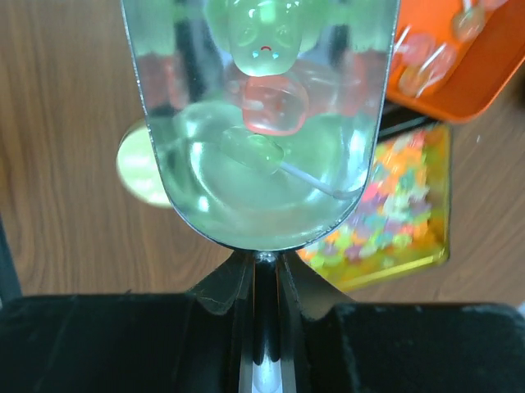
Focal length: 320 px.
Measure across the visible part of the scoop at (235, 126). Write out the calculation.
True size ≈ 6.3 cm
Opposite edges: (148, 126), (379, 126)
Apparent size = 379 - 148 = 231 px
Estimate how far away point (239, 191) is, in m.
0.10
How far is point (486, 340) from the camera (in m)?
0.03
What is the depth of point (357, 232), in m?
0.35
